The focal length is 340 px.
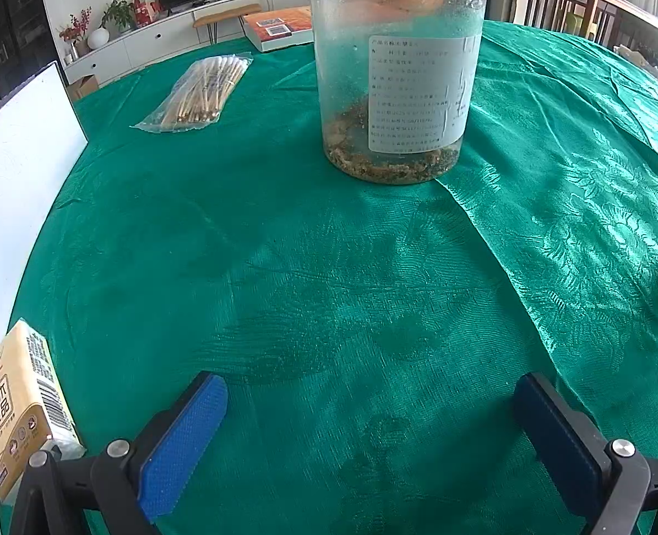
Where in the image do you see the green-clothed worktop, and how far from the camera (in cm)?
(342,285), 13.7 cm

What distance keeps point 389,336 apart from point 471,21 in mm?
139

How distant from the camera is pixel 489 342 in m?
0.12

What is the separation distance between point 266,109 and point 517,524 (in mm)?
286

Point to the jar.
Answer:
[397, 64]

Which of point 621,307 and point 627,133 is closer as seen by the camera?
point 621,307

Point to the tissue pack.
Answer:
[26, 411]

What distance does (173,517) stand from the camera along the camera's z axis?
0.09 m

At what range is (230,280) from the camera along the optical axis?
0.14 m

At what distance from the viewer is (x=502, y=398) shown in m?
0.10

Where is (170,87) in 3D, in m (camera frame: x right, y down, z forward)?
(-0.185, -0.201, 0.315)

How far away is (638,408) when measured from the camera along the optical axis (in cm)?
8.5

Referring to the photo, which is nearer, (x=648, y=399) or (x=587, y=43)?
(x=648, y=399)

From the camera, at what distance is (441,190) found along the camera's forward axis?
0.549 feet

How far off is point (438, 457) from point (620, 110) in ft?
1.28

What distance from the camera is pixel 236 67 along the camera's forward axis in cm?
28.4

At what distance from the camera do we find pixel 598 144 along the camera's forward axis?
193 millimetres

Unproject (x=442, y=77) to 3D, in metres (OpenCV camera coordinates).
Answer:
(0.047, -0.084, 0.126)

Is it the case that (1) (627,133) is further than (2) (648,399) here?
Yes

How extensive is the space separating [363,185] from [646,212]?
191mm
